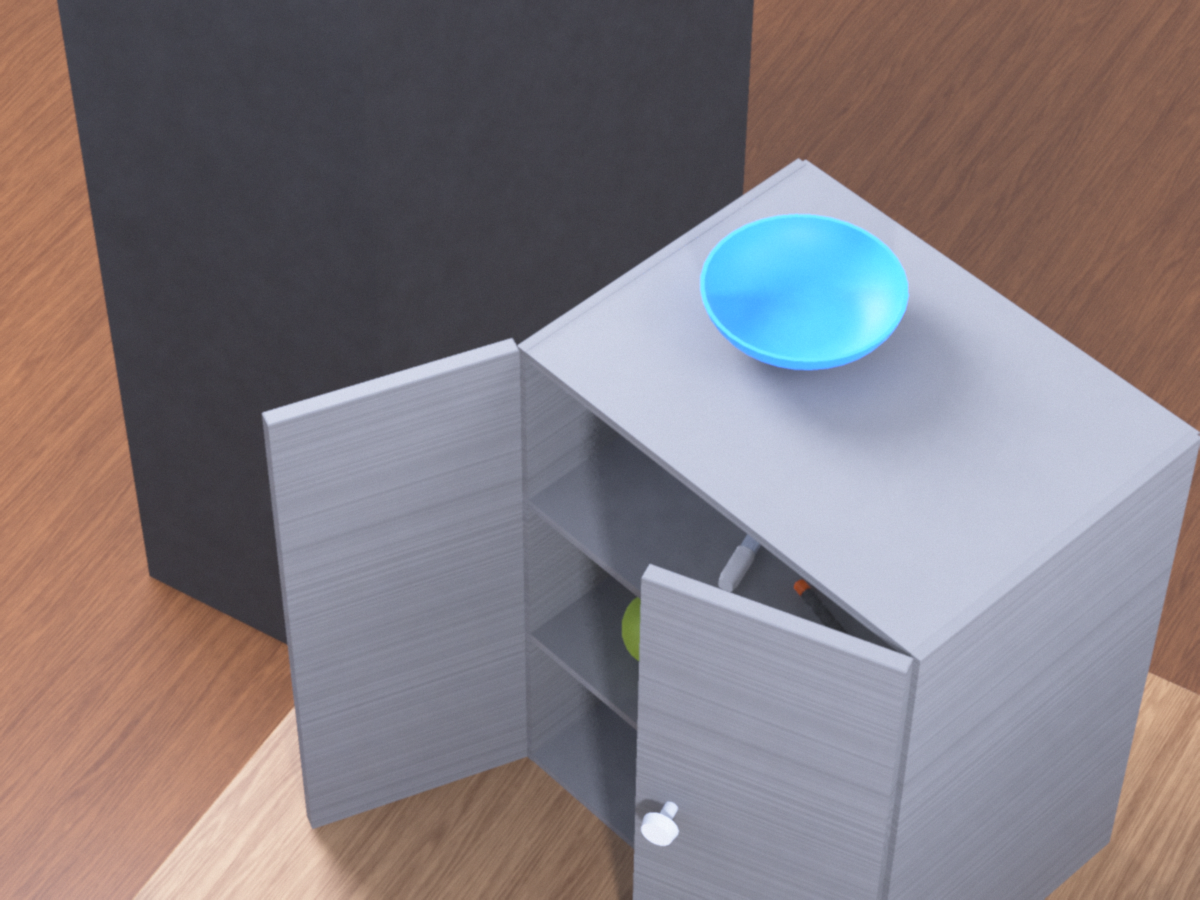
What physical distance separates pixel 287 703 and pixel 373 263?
0.76m

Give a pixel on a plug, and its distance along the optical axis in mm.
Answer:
(738, 564), 2297 mm

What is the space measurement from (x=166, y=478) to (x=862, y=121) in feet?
4.20

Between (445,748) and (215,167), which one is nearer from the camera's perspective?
(445,748)

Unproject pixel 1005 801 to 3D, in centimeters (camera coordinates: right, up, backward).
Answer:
(30.6, -26.5, -231.9)

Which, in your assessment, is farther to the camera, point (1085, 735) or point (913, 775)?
point (1085, 735)

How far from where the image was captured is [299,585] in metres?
2.32

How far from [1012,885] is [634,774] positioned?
341 mm

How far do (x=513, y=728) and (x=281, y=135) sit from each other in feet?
2.66

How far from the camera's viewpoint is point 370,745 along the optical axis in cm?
250.5

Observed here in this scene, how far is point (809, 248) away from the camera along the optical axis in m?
2.28

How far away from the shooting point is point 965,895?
2.37 m

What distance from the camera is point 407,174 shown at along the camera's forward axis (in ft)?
10.33

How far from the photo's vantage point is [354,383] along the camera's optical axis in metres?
3.33

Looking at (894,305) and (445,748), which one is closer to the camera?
(894,305)

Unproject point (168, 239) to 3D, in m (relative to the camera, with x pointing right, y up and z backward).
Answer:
(-0.469, 0.229, -3.339)

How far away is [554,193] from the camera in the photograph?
11.498 ft

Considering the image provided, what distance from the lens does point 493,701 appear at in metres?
2.53
